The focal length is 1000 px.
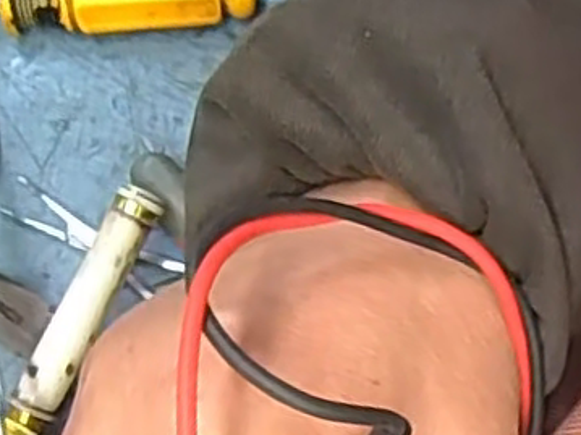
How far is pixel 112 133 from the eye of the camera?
0.322 m

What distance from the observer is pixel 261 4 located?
33.2 cm

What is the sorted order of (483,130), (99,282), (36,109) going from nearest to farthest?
(483,130) < (99,282) < (36,109)

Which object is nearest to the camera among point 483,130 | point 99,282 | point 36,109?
point 483,130

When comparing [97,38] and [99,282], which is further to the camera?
[97,38]

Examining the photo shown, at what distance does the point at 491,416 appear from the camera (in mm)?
199

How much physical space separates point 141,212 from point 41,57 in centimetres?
7.9

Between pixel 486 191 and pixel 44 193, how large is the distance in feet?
0.531

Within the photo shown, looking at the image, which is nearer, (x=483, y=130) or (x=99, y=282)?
(x=483, y=130)

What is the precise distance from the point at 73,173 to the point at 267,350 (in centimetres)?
15.4

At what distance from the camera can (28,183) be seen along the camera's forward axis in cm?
31.7

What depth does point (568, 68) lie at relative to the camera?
9.30 inches

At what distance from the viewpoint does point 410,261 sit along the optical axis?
207mm

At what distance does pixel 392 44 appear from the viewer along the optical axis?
8.64 inches

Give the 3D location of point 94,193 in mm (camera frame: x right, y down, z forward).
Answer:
(-61, -7, 317)

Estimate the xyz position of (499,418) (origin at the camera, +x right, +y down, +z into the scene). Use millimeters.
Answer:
(42, 41, 202)

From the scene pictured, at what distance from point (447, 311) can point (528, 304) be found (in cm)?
2.1

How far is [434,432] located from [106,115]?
17.5 cm

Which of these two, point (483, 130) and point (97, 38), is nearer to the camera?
point (483, 130)

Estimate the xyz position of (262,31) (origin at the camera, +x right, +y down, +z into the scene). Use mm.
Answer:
(-6, -43, 237)

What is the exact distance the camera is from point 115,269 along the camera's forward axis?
28.1 cm

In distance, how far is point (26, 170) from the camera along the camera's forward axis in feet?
1.045
